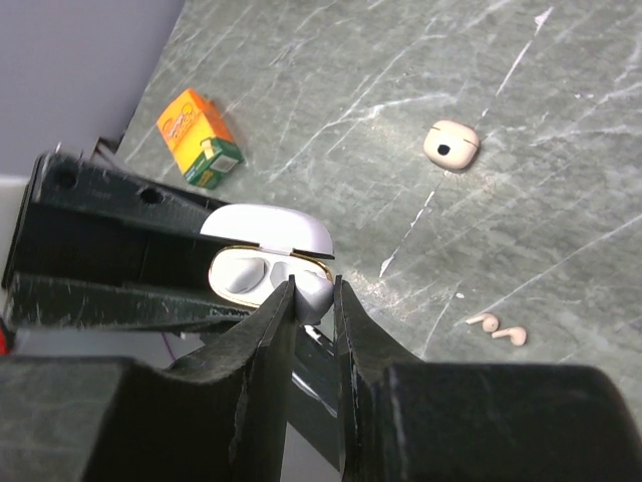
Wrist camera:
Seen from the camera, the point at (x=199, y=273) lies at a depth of 21.1 centimeters.
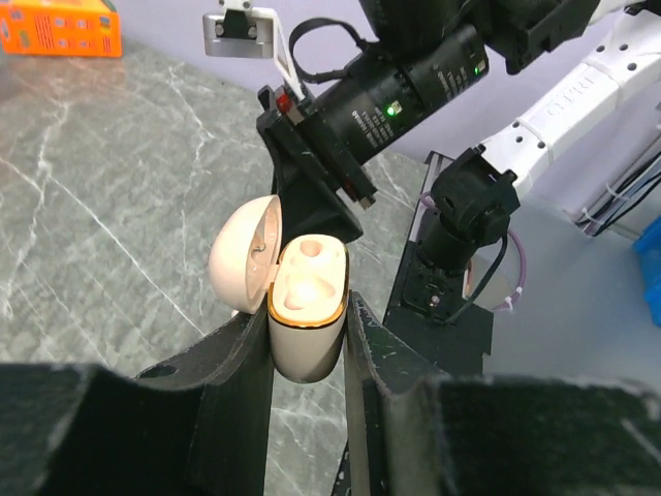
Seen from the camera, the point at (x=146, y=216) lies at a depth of 45.6 centimeters.
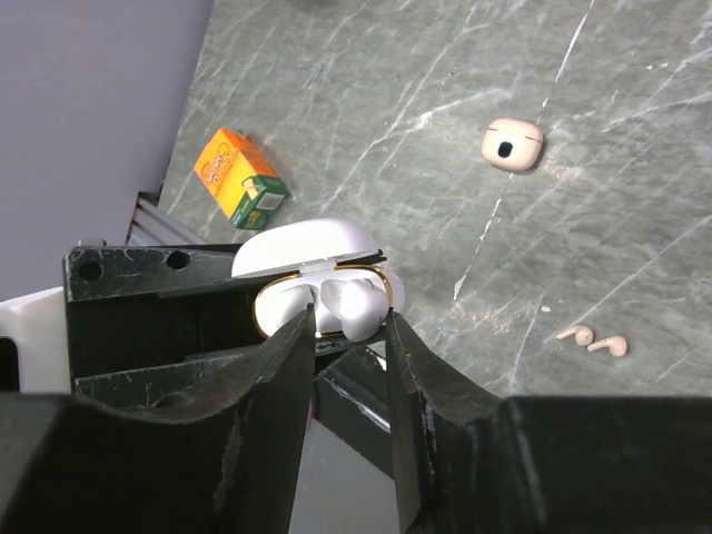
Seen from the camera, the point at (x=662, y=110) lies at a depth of 36.6 centimeters.
